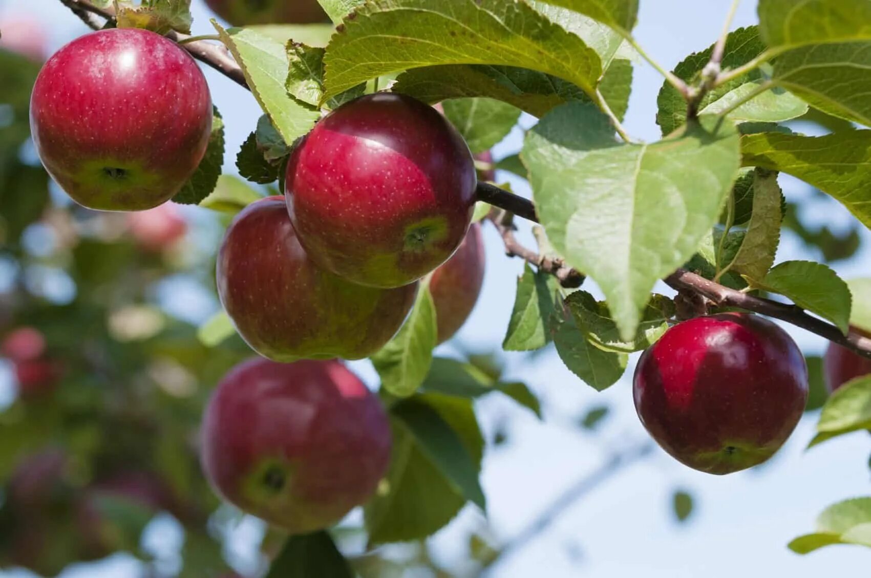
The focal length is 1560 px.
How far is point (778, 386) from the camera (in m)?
0.57
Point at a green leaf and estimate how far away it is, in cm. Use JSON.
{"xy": [627, 198], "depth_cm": 48.2}
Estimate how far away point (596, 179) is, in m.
0.49
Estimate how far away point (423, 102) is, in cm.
57.6
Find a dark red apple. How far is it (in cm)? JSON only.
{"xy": [299, 294], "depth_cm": 63.0}
